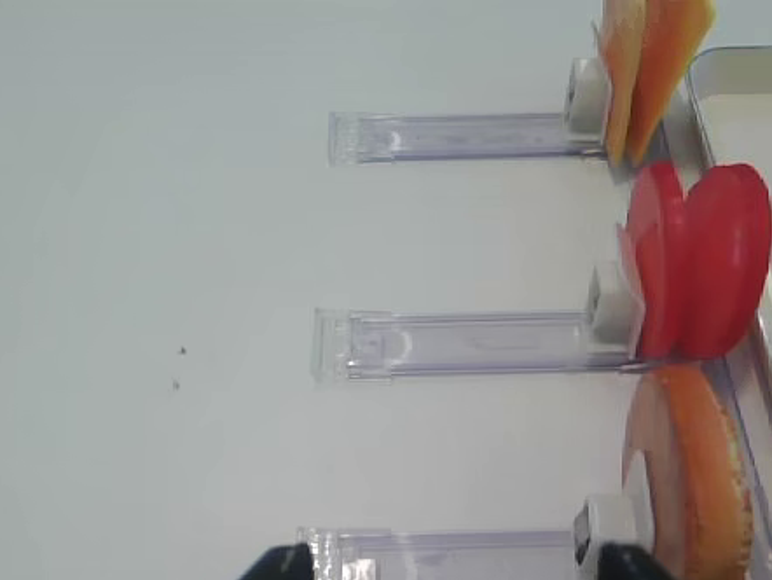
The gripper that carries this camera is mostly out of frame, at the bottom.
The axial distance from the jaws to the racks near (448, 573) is 18.0 cm.
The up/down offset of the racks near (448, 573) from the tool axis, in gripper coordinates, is 12.2 cm down.
